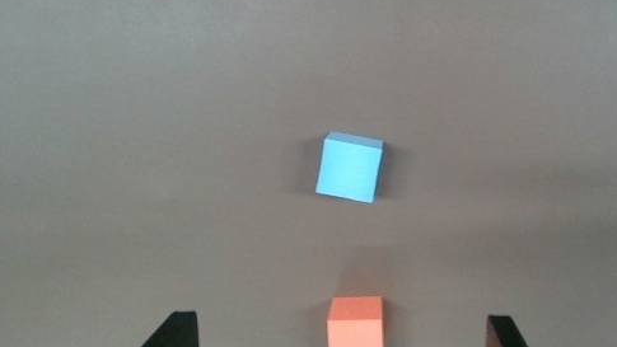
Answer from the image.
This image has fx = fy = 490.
**Question:** I need to know whether the orange block is less than 100 centimeters from the hand's fingertips.
**Answer:** Yep

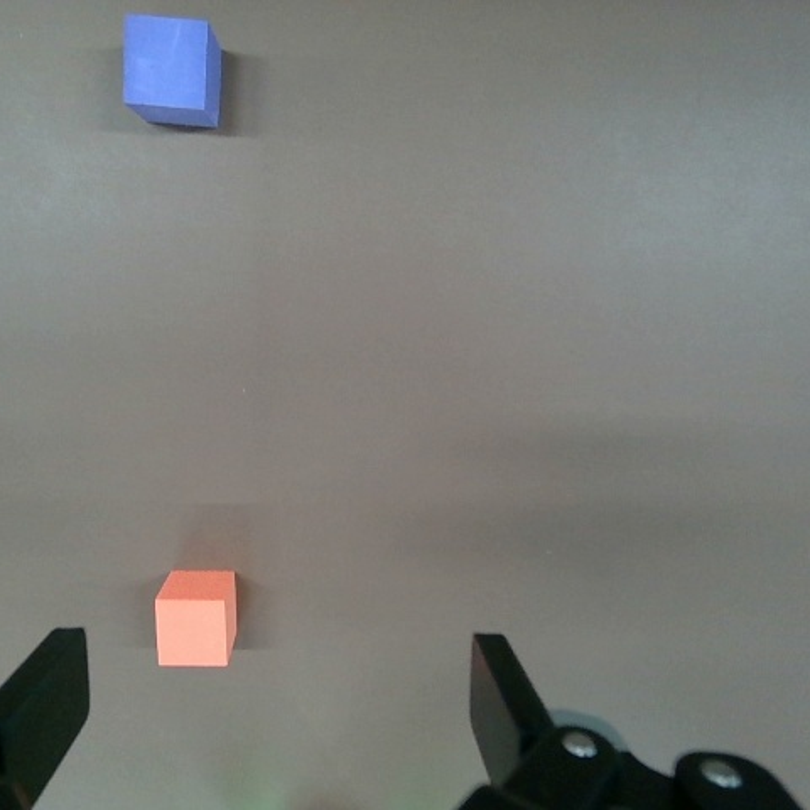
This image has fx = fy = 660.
**Question:** I need to know whether the orange block at column 198, row 599 is less than 20 centimeters from the hand's fingertips.
**Answer:** Nope

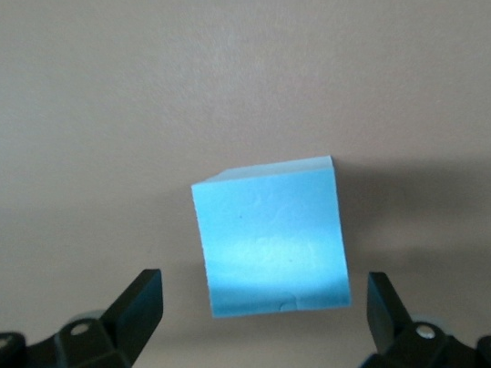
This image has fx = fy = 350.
**Question:** I need to know whether the blue block is less than 10 centimeters from the hand's fingertips.
**Answer:** Yep

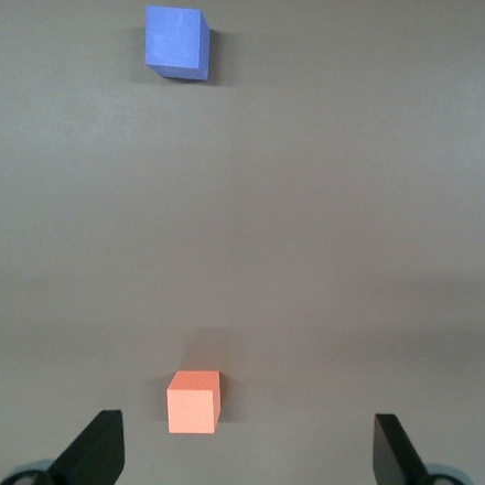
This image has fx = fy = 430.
**Question:** I need to know whether the orange block at column 193, row 390 is less than 19 centimeters from the hand's fingertips.
**Answer:** Nope

